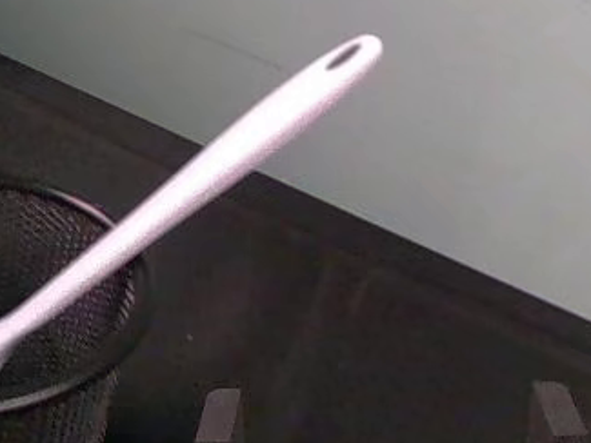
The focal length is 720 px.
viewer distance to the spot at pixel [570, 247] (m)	0.74
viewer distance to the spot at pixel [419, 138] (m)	0.74
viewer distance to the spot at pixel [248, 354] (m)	0.34
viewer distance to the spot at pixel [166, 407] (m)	0.31
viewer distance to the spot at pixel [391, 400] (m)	0.34
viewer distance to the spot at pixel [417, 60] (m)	0.70
